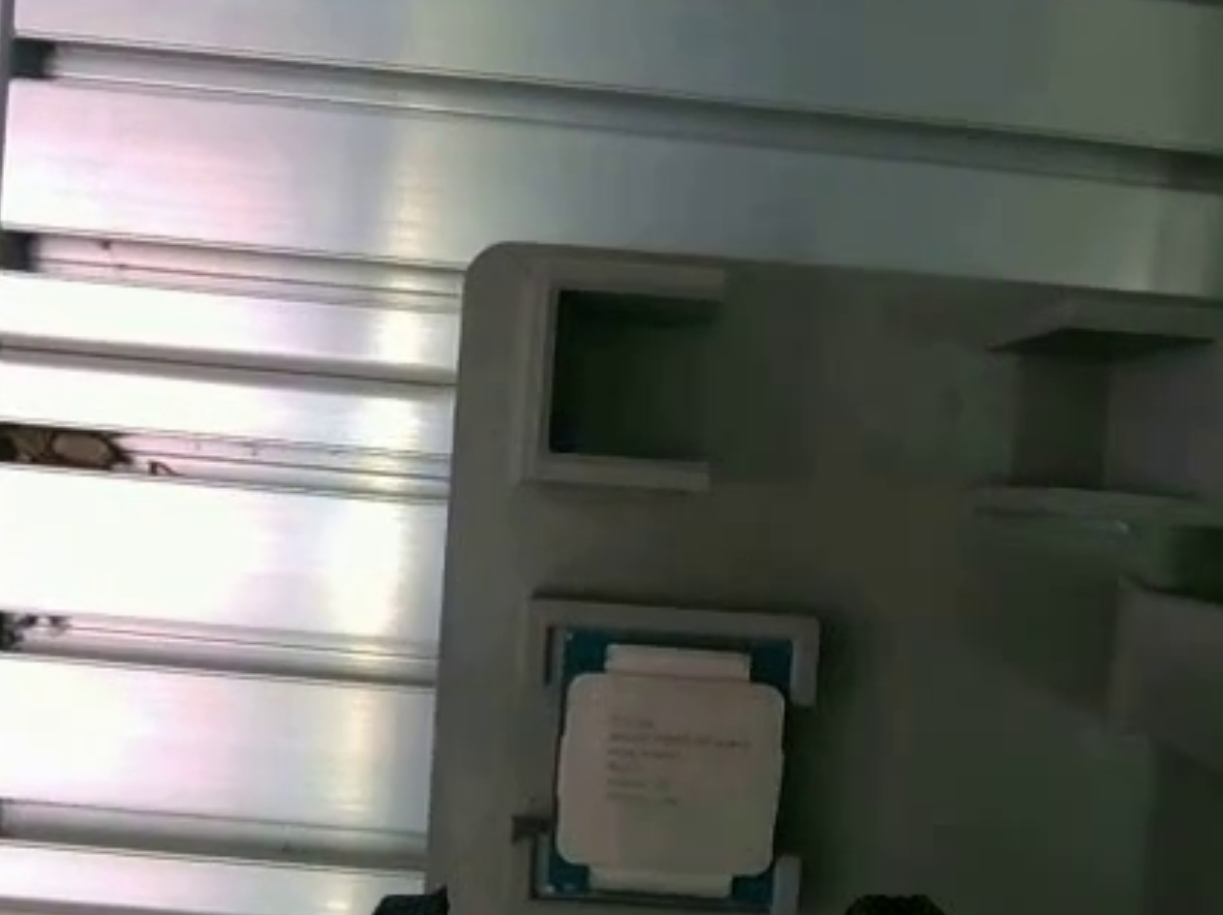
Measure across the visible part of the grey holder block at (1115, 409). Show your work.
Physical span ≈ 3.8 cm
Opposite edges: (1107, 517), (1124, 303)
Span in pixels = √((1124 − 1107)² + (517 − 303)²) = 215 px
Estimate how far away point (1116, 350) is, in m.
0.220
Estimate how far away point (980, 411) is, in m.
0.237
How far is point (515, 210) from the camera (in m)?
0.239
